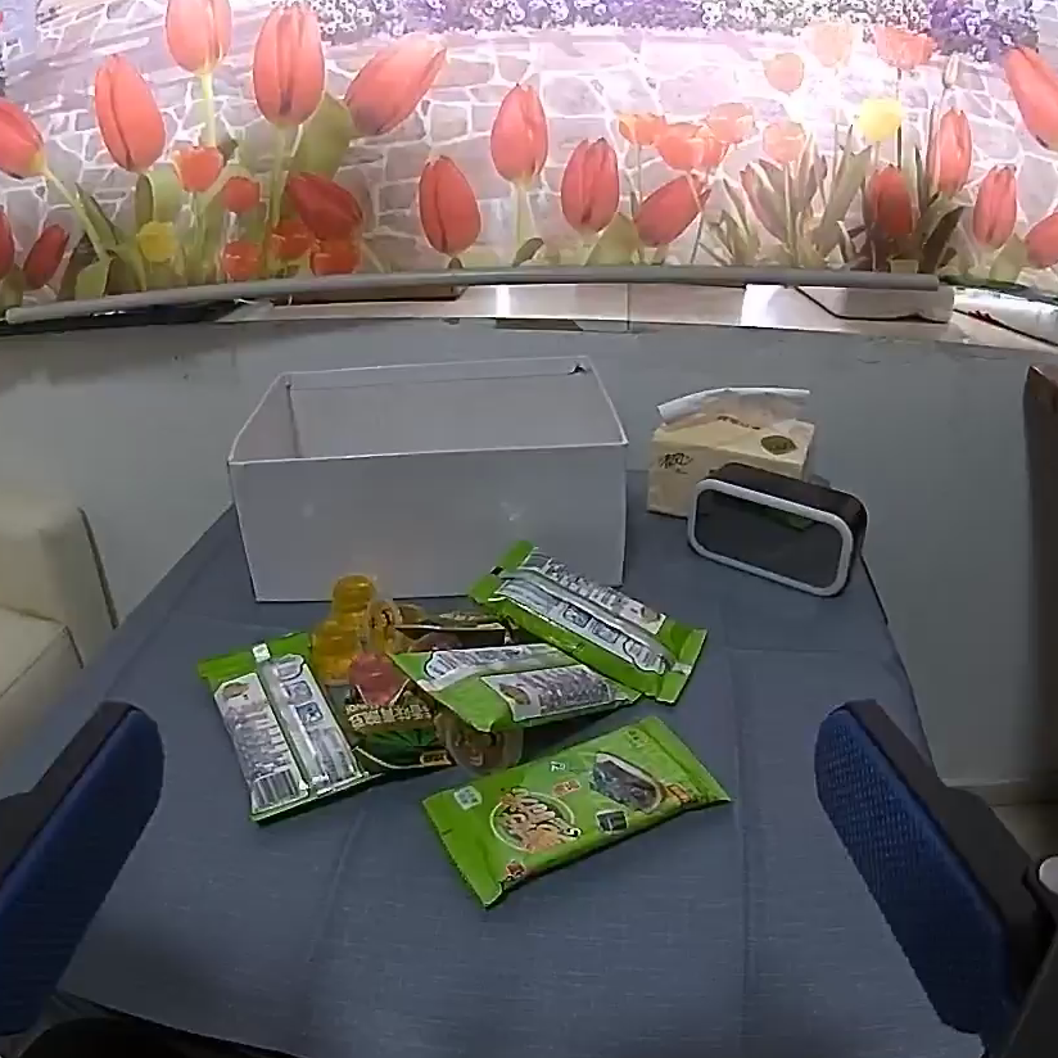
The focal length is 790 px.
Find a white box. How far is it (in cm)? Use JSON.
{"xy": [406, 479], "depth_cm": 54.5}
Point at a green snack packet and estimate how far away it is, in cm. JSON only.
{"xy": [498, 687], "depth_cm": 41.0}
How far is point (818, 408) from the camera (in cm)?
79.1
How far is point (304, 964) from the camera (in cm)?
31.5
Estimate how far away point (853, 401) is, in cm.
78.1
